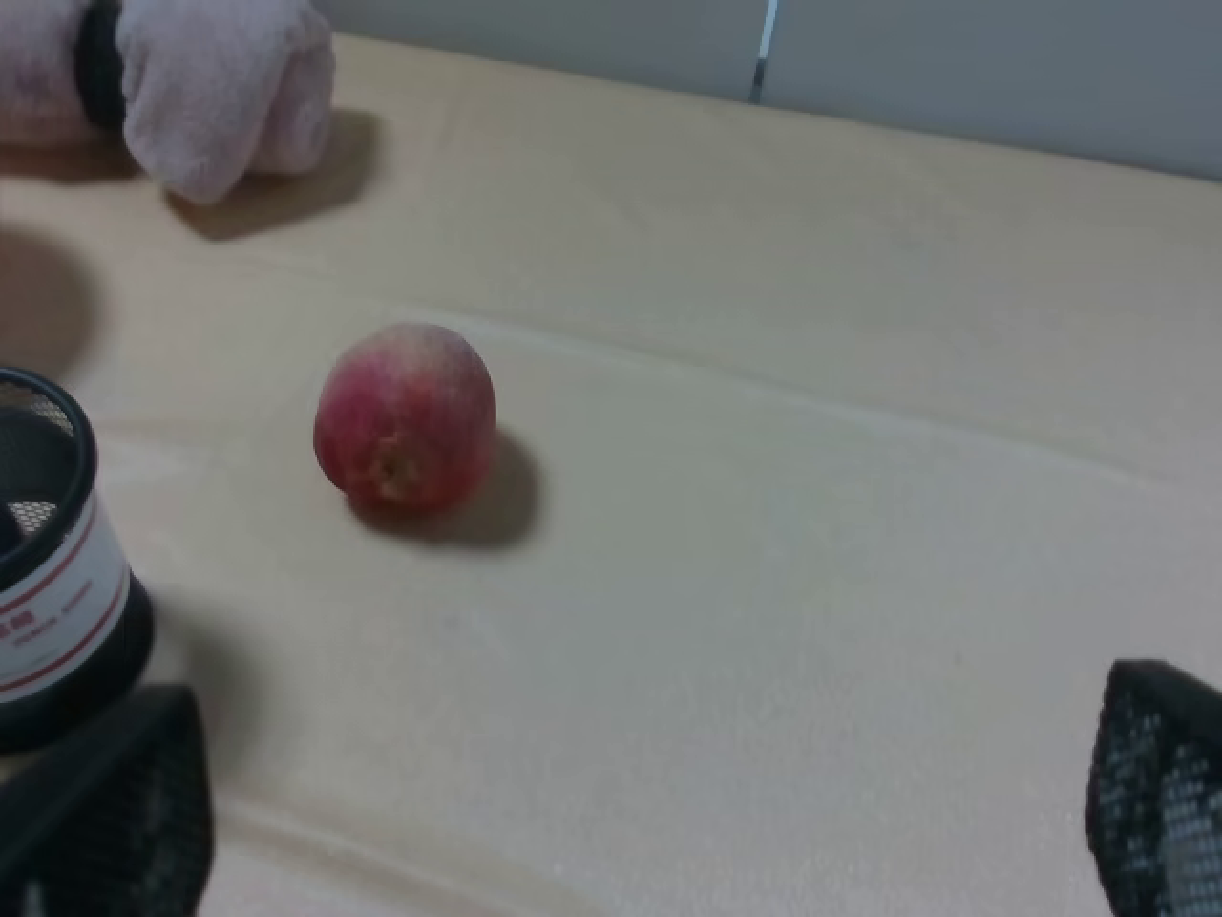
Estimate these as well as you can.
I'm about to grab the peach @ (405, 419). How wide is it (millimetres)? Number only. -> 66
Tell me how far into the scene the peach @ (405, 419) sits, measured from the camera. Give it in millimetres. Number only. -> 415
